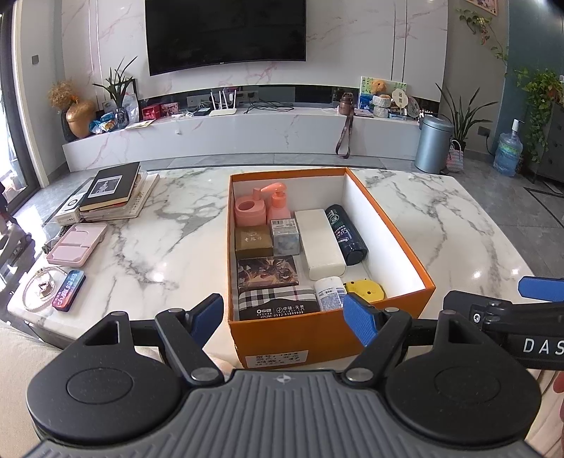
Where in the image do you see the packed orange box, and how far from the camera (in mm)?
[299,334], 249 mm

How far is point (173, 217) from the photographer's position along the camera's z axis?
554mm

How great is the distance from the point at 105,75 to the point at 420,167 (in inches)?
108.76

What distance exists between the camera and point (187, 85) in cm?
179.0

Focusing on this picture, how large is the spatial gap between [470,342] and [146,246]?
1.740 feet

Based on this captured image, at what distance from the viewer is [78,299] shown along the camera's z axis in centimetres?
36.0

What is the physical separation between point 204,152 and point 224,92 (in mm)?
513

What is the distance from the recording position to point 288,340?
0.828 feet

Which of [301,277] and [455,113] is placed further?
[455,113]

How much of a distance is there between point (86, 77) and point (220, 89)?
1377 mm

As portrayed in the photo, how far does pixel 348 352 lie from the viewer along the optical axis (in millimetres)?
298

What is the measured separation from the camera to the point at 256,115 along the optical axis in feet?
5.690

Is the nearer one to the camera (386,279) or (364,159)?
(386,279)

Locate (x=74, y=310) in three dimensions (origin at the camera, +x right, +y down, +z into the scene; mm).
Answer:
(-367, 133, 341)

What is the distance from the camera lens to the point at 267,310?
0.338m

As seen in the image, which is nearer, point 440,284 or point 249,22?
point 440,284

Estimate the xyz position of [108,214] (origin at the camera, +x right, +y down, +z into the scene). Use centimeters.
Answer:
(-42.4, -5.0, 53.6)

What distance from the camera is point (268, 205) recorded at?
46.8cm
